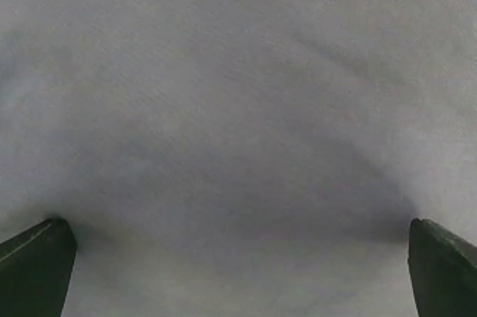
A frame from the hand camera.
Counting only the direction the gripper points, the cloth at (246, 22) is ahead of the jaw tips by 3 cm.
